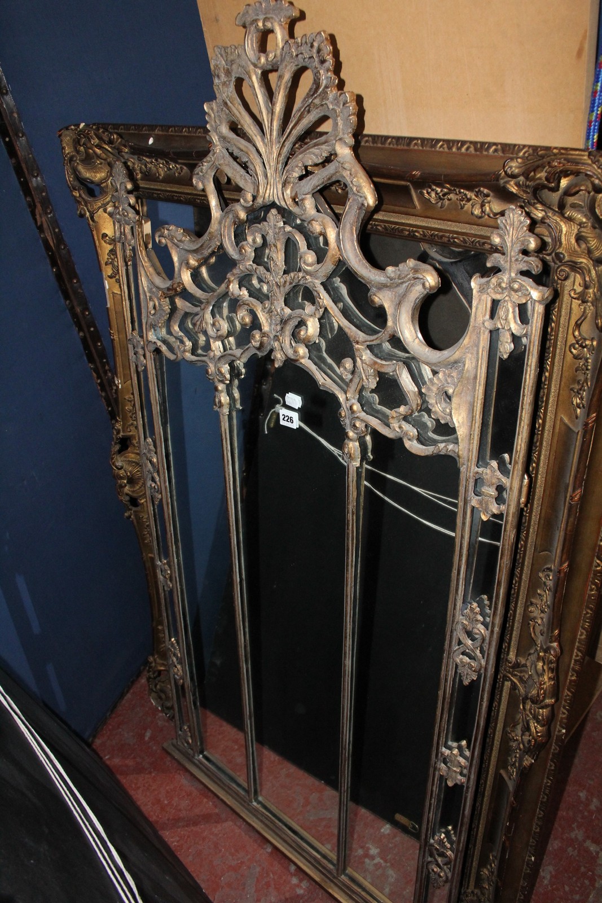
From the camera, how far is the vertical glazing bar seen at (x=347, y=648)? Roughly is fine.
From the viewpoint of this photo, the vertical glazing bar seen at (x=347, y=648) is 179 centimeters away.
